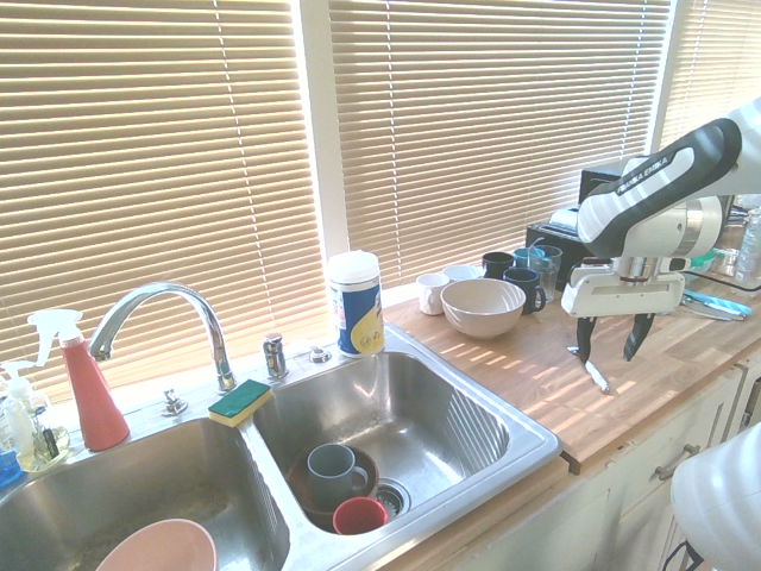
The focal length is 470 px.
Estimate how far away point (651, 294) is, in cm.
77.2
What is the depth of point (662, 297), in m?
0.78
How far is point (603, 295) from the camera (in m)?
0.76
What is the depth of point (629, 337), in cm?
82.9
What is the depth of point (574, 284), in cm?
75.0
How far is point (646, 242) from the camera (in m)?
0.61
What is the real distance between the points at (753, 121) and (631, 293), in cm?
37.4
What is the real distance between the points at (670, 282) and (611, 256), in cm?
21.9
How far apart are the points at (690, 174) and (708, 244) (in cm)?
18.2
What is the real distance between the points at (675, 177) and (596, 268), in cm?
27.3
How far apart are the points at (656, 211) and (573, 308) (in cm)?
25.4
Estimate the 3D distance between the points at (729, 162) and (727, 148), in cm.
1.4
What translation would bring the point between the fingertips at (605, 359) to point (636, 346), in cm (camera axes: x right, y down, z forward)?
4.7, -2.5, -1.4
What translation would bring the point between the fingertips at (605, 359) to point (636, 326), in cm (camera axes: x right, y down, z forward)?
4.1, -6.1, -2.4
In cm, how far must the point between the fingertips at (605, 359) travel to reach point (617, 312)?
10.5
